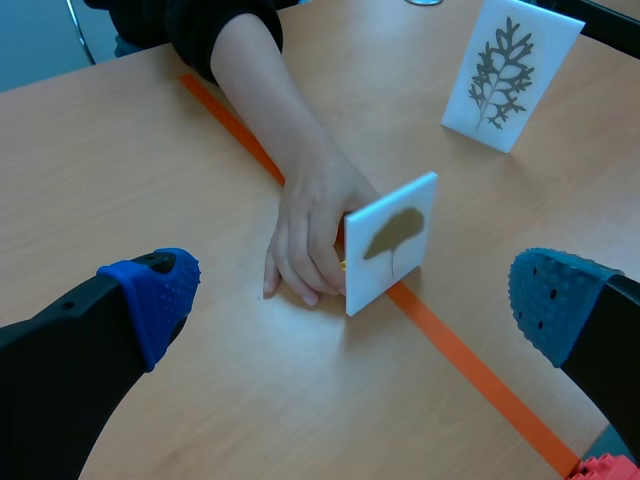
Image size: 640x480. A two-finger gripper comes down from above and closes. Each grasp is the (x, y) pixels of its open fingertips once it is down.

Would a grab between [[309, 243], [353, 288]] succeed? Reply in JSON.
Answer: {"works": false, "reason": "slips"}

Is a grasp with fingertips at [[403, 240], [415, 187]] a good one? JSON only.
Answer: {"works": false, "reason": "slips"}

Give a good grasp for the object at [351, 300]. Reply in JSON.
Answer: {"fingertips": [[386, 191], [433, 235]]}

